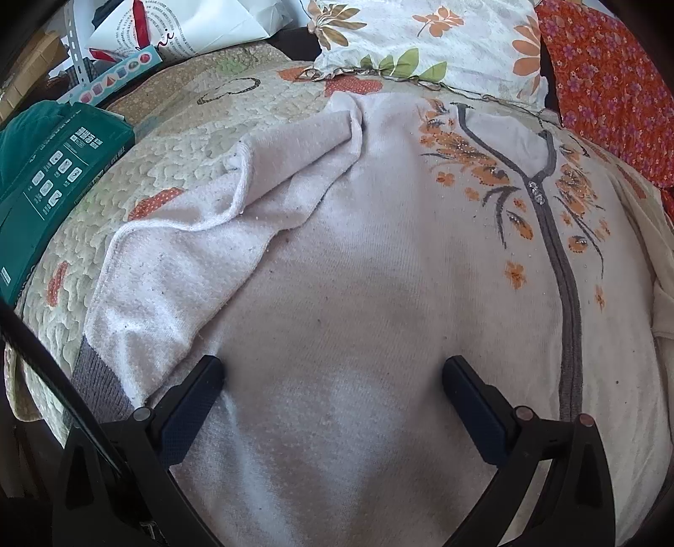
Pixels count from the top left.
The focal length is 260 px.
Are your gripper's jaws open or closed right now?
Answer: They are open.
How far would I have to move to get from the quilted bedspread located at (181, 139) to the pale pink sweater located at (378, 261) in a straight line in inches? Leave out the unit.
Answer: 10.8
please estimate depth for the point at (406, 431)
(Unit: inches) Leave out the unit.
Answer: 3.5
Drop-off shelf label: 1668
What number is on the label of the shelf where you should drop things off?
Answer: The number is 1668.
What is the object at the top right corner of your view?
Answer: It is a red cushion or fabric item with a small floral pattern.
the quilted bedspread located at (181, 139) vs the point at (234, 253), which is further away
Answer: quilted bedspread located at (181, 139)
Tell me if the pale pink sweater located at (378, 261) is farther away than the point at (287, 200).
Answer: No.
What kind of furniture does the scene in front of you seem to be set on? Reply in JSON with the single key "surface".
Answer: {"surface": "bed"}
